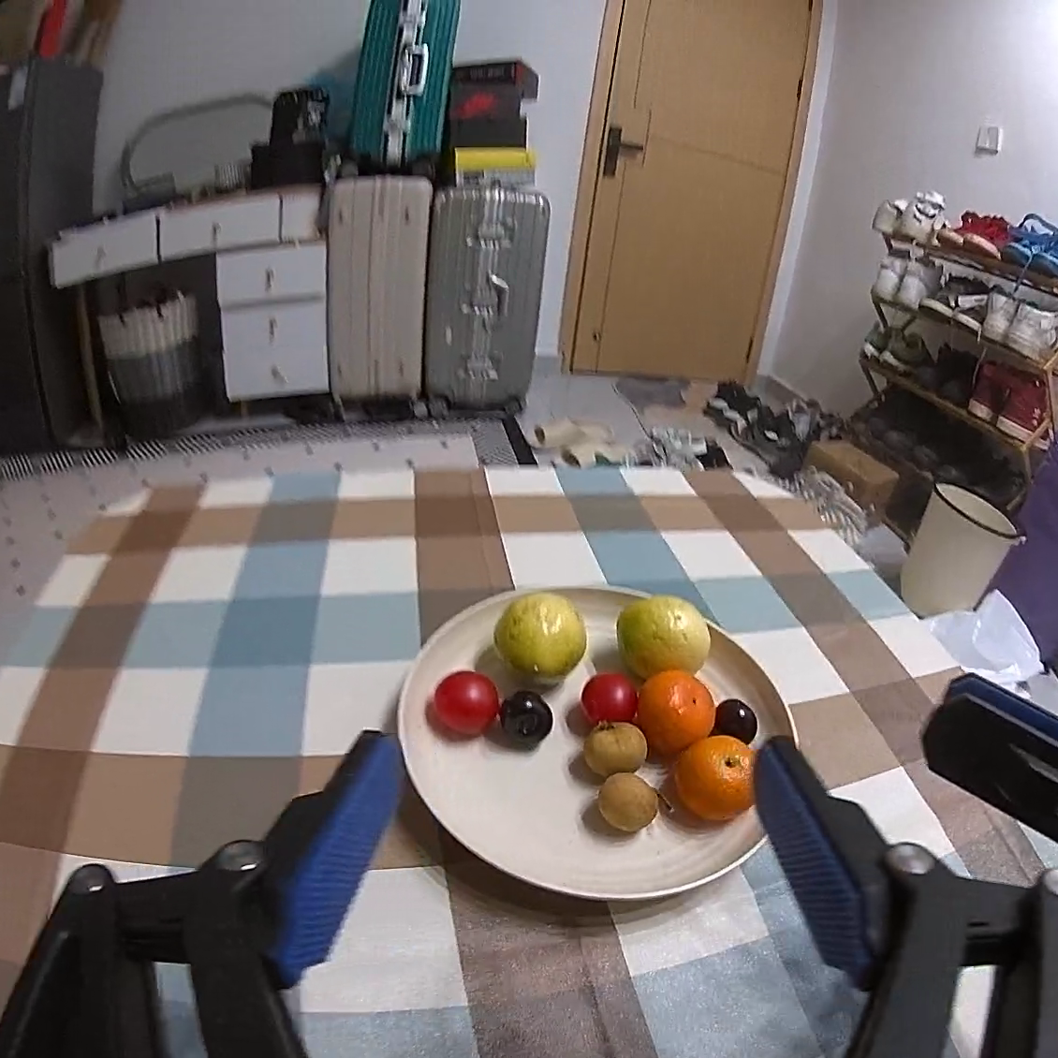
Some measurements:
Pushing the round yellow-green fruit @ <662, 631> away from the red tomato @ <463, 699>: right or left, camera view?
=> right
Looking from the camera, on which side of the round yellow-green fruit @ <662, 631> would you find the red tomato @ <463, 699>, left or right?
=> left
